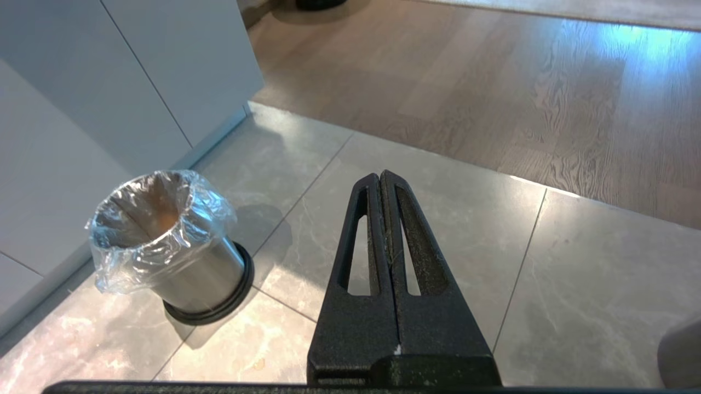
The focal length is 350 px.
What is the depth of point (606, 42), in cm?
130.0
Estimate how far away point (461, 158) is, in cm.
102.0
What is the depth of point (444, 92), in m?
1.224
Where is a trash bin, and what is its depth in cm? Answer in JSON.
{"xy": [165, 241], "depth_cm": 60.2}
